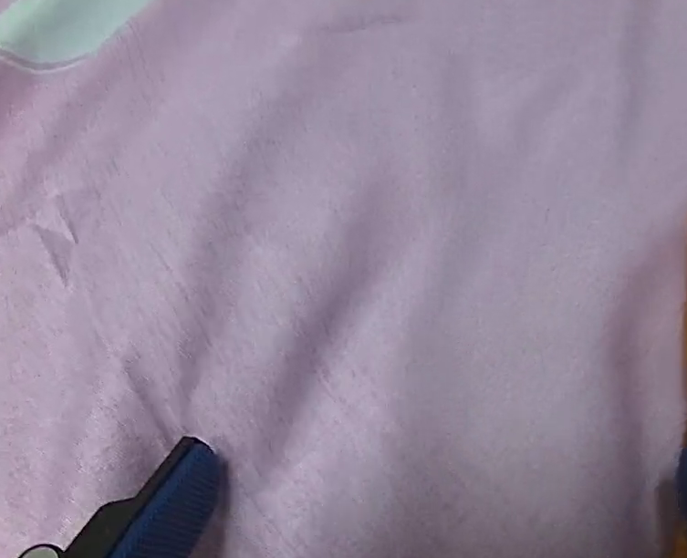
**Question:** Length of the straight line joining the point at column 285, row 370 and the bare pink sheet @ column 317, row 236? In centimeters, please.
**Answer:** I get 4.0 cm.

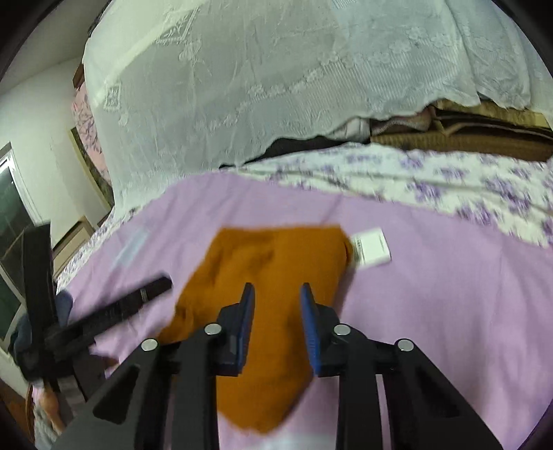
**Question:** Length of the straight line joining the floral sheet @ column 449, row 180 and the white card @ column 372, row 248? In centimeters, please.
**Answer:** I get 16.9 cm.

